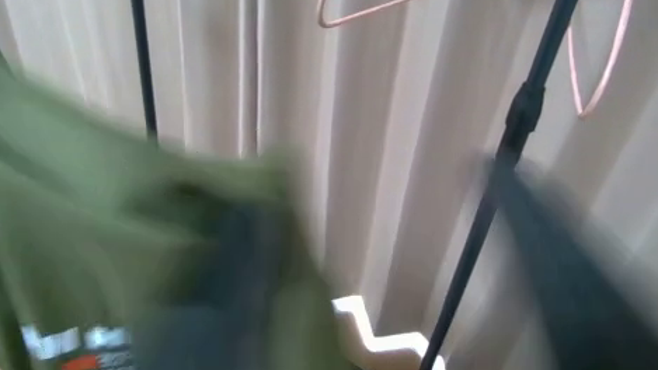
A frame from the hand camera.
how far apart the spot at pixel (x=650, y=216) and the spot at pixel (x=596, y=222)
A: 2.5 centimetres B: 7.3 centimetres C: 4.3 centimetres
B
Tell me how far into the scene the spot at pixel (x=596, y=222) sits, measured from the camera.
A: 13.6 centimetres B: 69.4 centimetres C: 23.4 centimetres D: 40.3 centimetres
B
What's the camera depth reading for the spot at pixel (x=650, y=216)?
A: 64.4 centimetres B: 33.2 centimetres
A
depth from camera for the spot at pixel (x=39, y=11)
A: 80.7 centimetres B: 113.6 centimetres
B
In this image, is the spot at pixel (x=386, y=341) over 50 centimetres away from the camera?
A: No B: Yes
B
Verify: the spot at pixel (x=261, y=90) has smaller depth from the camera than the spot at pixel (x=619, y=184).
A: No B: Yes
A
